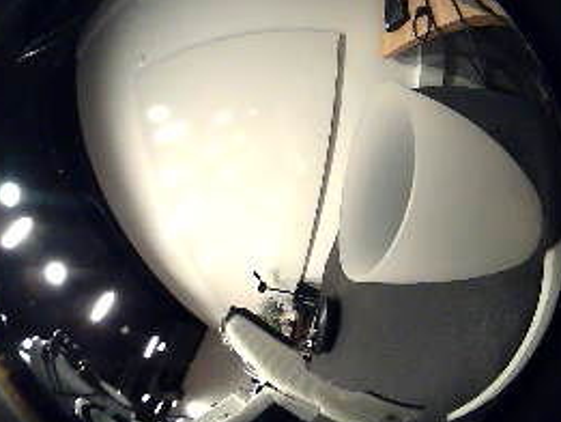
I need to know: is point <179, 240> nearer the camera than point <263, 85> is? Reply YES or NO. Answer: NO
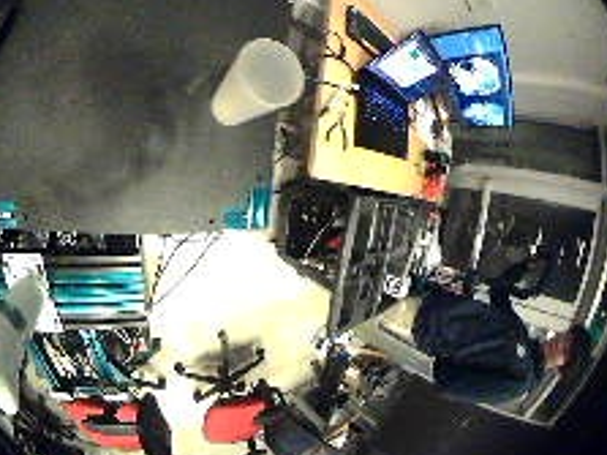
I need to know: is point <455, 140> nearer the camera than point <230, 292> is? Reply YES or NO. Answer: NO
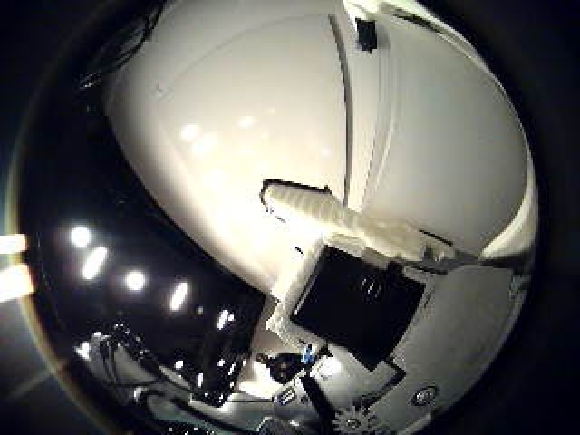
I need to know: is point <162, 218> nearer the camera than point <261, 124> is? Reply YES or NO. Answer: NO
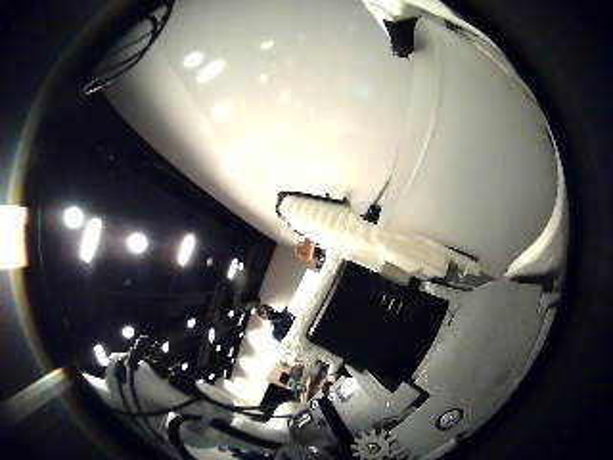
I need to know: is point <227, 204> nearer the camera than point <221, 345> is? Reply YES or NO. Answer: YES
